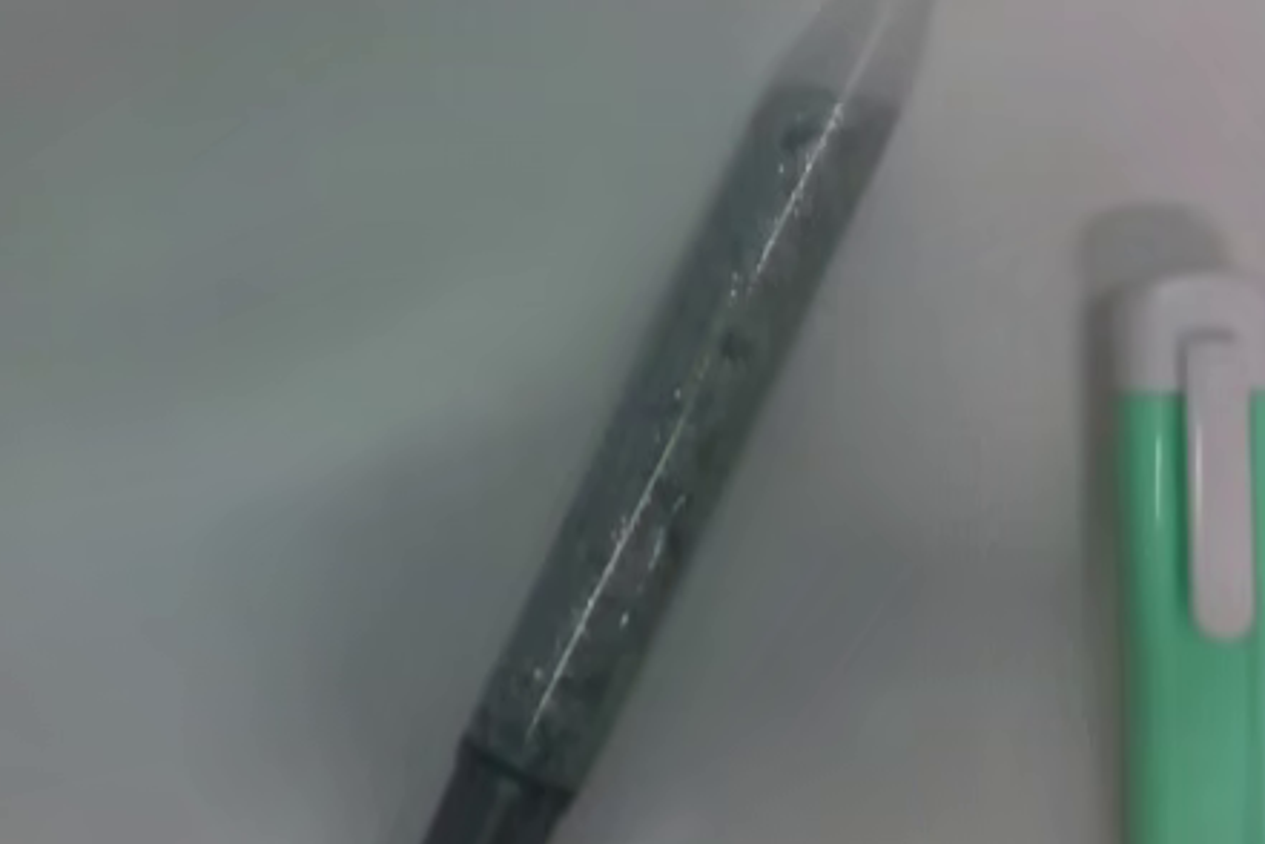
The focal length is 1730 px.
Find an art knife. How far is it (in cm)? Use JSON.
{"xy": [1194, 678], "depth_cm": 17.8}
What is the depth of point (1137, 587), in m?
0.180
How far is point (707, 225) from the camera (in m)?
0.195
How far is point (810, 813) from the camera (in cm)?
19.4
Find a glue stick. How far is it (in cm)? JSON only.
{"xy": [678, 506], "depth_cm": 18.9}
